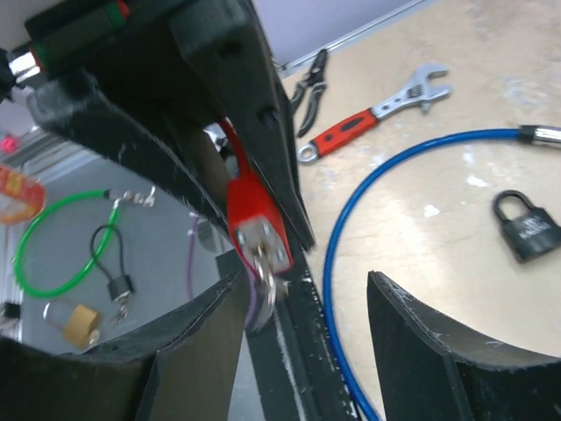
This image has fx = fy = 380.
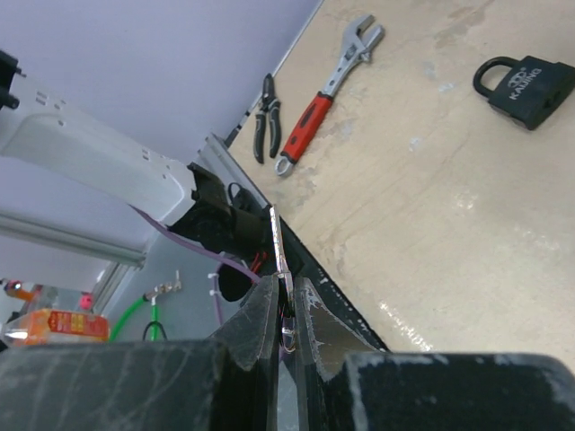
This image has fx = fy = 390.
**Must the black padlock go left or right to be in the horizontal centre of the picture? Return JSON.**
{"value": "left"}

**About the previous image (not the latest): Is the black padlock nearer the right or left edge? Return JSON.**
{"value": "right"}

